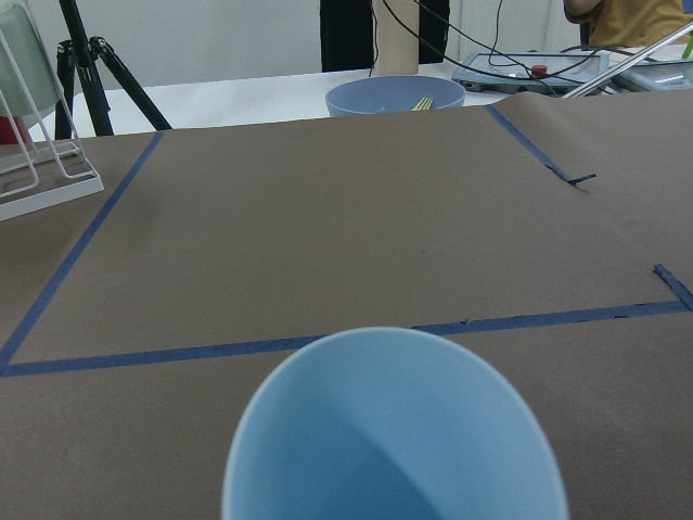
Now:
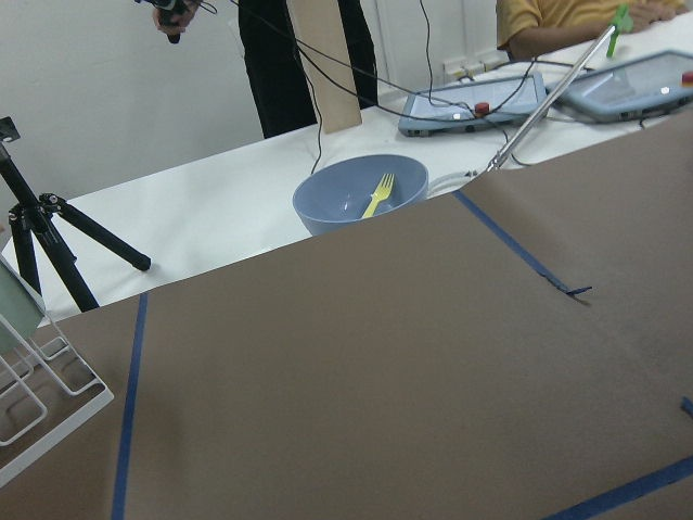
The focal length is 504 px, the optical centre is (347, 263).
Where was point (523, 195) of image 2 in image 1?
[552, 115]
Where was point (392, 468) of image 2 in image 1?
[342, 268]
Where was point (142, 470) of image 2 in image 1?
[109, 236]
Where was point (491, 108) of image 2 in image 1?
[549, 72]
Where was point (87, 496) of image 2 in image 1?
[52, 245]
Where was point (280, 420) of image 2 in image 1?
[250, 224]
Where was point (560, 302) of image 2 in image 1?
[558, 186]
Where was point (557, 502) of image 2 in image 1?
[496, 312]
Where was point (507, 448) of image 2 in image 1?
[461, 271]
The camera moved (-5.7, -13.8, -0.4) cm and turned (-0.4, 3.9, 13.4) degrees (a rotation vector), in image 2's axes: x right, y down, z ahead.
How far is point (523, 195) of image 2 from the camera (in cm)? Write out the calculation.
Match in image 1: (552, 115)
Lens distortion: small
Corrected for the turn = (552, 115) rotated by (0.4, -3.9, -13.4) degrees = (475, 76)
Disparity in y = 76 - 195 = -119 px
Pixels from centre = 76 - 263 = -187 px
Depth = (focal length * move down - pixels from centre * move ahead) / disparity = (504 * (-13.8) - (-187) * (-0.4)) / (-119) = (-6955.2 - 74.8) / (-119) = -7030 / (-119) = 59.1 cm
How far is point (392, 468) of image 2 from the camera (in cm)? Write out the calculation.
Match in image 1: (342, 268)
Lens distortion: small
Corrected for the turn = (342, 268) rotated by (0.4, -3.9, -13.4) degrees = (309, 270)
Disparity in y = 270 - 468 = -198 px
Pixels from centre = 270 - 263 = 7 px
Depth = (focal length * move down - pixels from centre * move ahead) / disparity = (504 * (-13.8) - 7 * (-0.4)) / (-198) = (-6955.2 - (-2.8)) / (-198) = -6952.4 / (-198) = 35.1 cm
